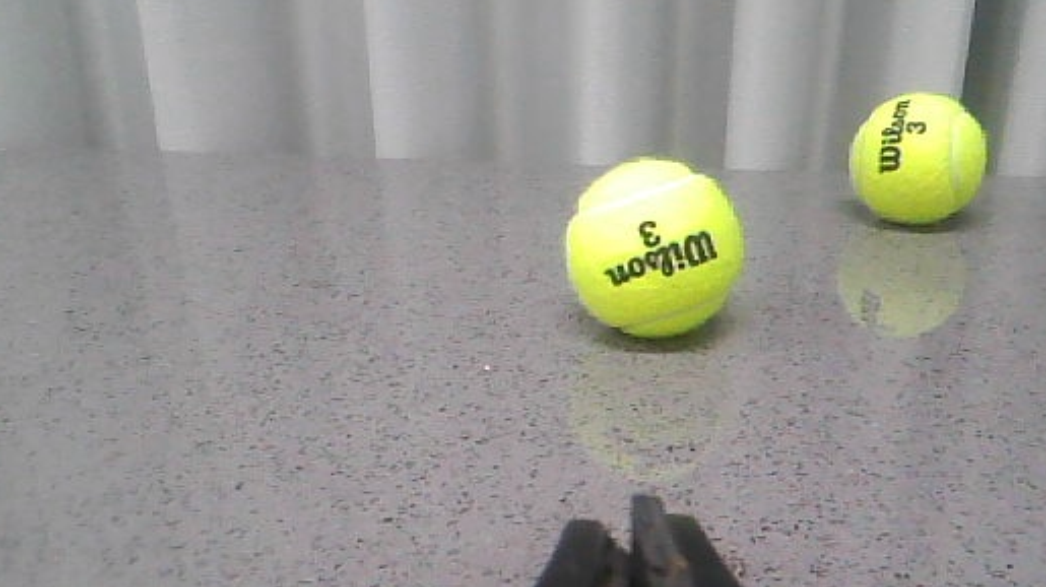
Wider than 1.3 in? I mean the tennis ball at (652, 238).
Yes.

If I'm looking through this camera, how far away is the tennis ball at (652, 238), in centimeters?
35.9

